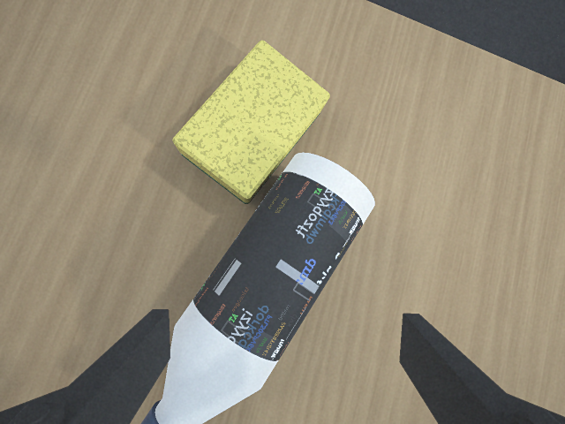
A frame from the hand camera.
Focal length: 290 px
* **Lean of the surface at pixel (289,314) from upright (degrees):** 59
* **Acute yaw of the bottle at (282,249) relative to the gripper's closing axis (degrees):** 57
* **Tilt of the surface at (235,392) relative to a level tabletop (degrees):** 39
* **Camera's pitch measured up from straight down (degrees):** 10
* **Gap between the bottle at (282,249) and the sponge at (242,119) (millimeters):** 6
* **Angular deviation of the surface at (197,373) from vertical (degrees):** 59
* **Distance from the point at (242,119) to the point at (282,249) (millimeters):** 92
